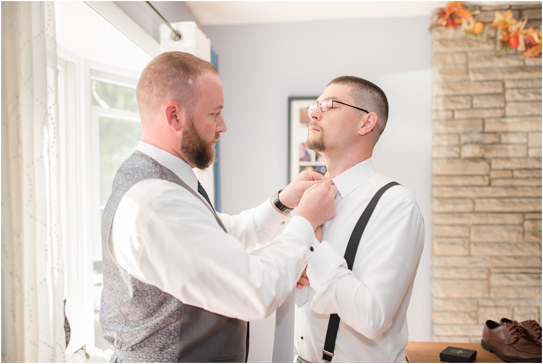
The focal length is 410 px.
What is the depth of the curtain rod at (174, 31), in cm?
297.3
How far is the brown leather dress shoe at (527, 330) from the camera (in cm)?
227.5
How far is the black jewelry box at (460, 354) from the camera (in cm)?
225.0
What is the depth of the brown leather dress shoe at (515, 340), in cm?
224.8
